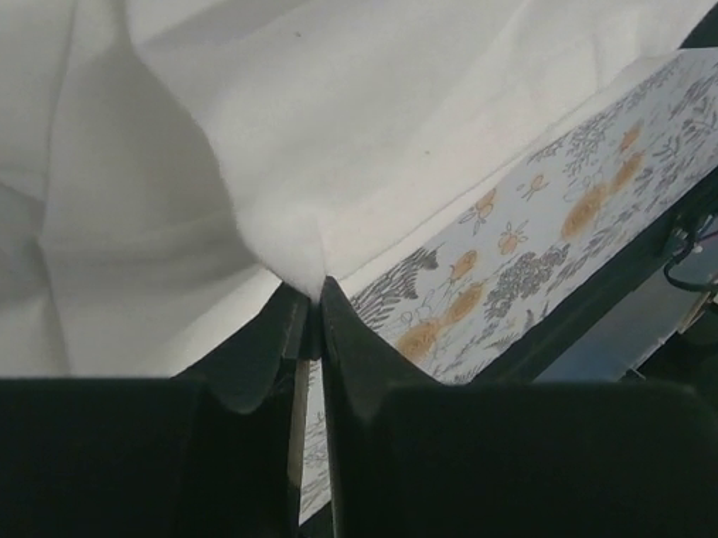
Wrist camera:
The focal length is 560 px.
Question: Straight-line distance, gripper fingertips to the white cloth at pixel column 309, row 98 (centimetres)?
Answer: It measures 4.9 centimetres.

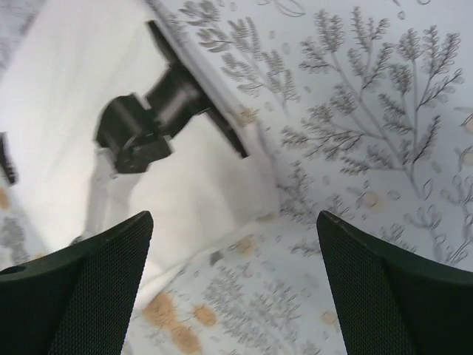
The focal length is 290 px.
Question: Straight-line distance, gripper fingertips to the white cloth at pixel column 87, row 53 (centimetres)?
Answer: It measures 18.2 centimetres.

